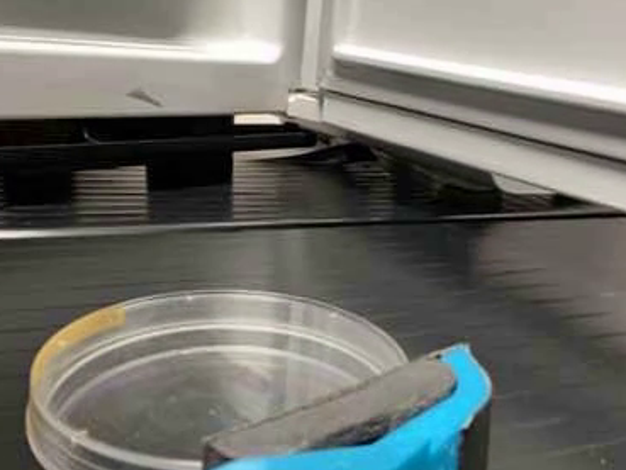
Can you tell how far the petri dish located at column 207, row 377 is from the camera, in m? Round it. I'd say 0.22 m.
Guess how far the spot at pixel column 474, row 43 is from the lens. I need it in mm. Estimated at 383 mm.
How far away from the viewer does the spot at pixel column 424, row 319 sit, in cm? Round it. Somewhere near 29 cm.
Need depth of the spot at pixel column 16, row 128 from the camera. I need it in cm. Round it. Approximately 41 cm.
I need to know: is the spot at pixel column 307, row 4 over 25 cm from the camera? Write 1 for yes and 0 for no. 1
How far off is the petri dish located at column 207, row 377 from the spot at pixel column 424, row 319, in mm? About 101 mm, straight-line.
